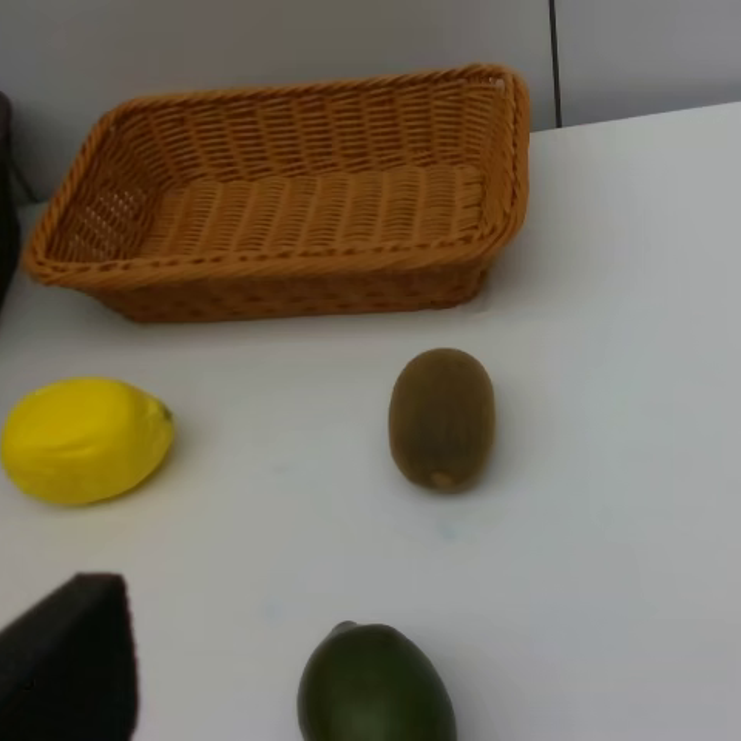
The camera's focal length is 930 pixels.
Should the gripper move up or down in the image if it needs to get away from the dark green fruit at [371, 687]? up
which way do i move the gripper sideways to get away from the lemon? right
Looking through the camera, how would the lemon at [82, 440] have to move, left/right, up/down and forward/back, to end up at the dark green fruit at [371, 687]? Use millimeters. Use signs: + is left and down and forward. [-145, +84, -107]
